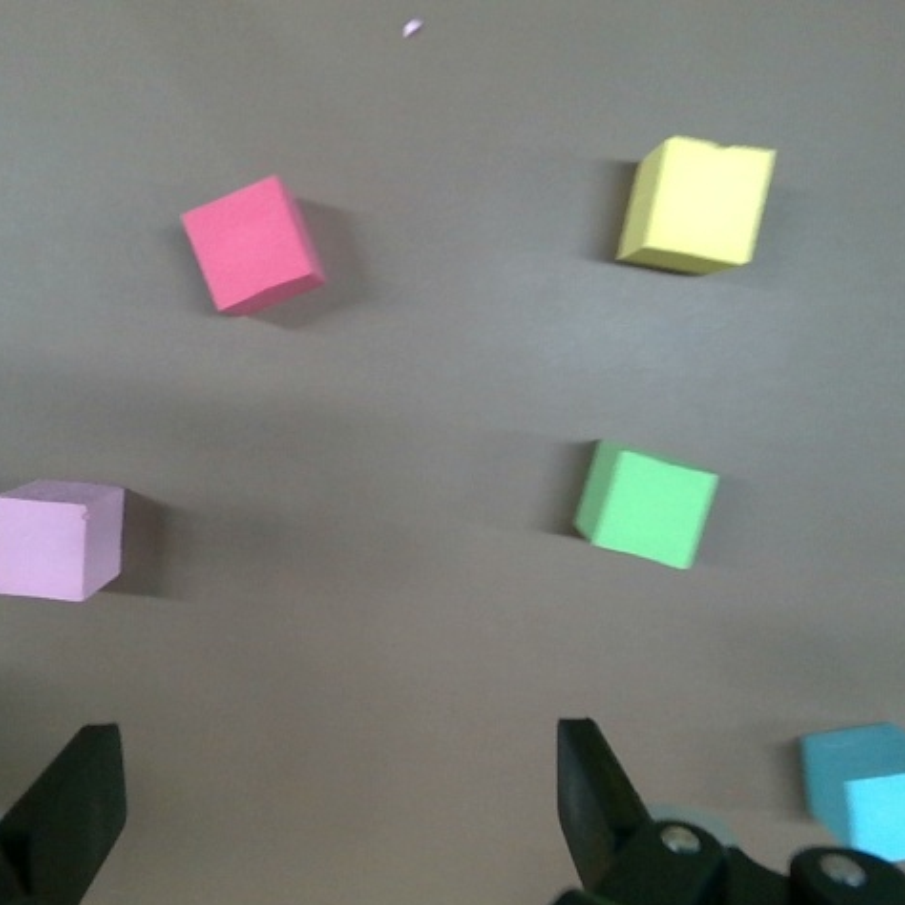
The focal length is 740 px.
If the image were mirrored left-to-right, which side would the pink block at pixel (x=252, y=243) be on relative to the green block at pixel (x=646, y=505), right or left? Answer: right
Which direction, left or right, would you tug the green block at pixel (x=646, y=505) to get it farther from the middle of the image? Answer: right
Which side of the image, right or left, is nearer to the pink block at pixel (x=252, y=243)? Answer: left
